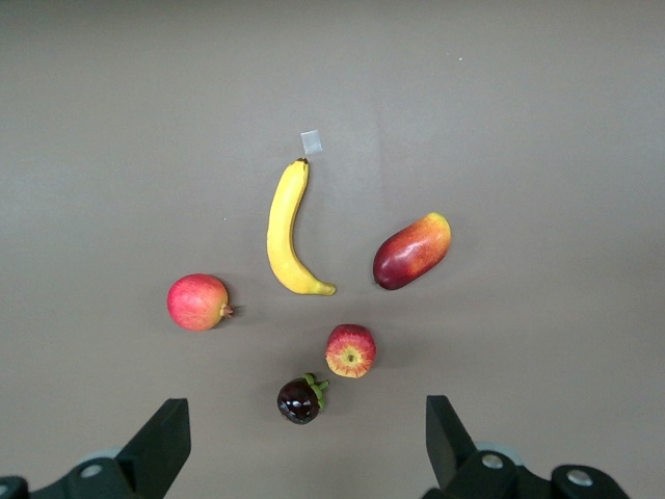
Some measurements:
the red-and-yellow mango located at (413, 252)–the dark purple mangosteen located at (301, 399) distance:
24.9 cm.
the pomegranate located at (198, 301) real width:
7.9 cm.
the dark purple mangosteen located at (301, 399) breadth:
6.3 cm.
